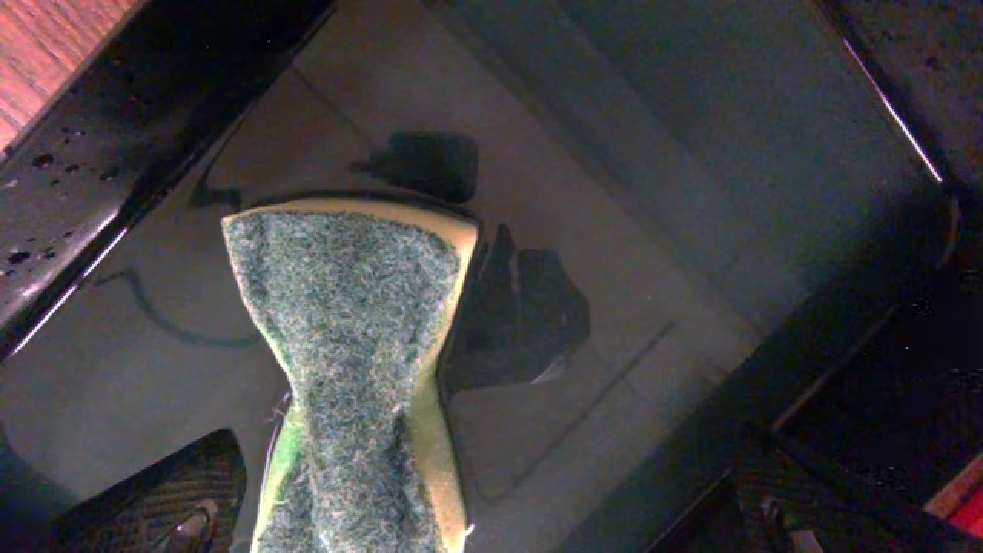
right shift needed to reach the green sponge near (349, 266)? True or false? False.
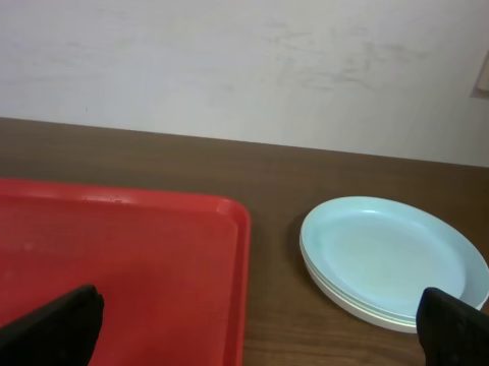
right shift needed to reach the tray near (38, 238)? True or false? False.
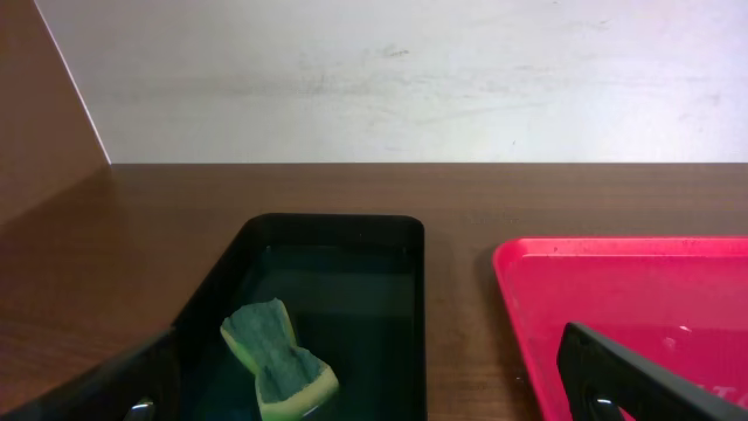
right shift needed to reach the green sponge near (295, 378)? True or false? False.
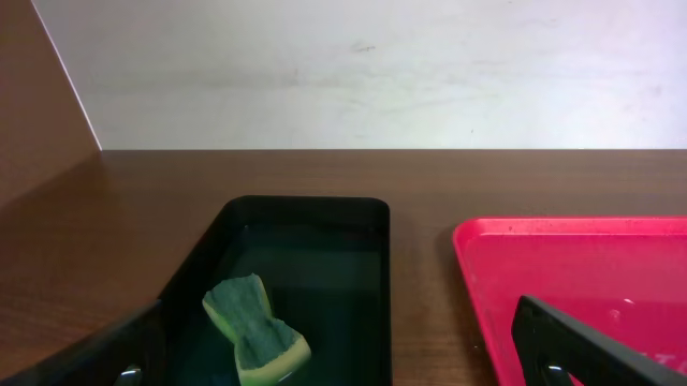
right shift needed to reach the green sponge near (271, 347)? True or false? False.
